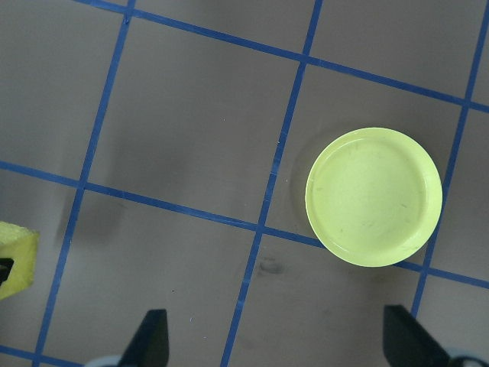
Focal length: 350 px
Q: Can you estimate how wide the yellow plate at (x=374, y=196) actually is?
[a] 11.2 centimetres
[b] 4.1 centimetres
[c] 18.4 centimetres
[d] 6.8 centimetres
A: c
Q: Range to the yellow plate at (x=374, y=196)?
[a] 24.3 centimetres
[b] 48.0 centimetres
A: b
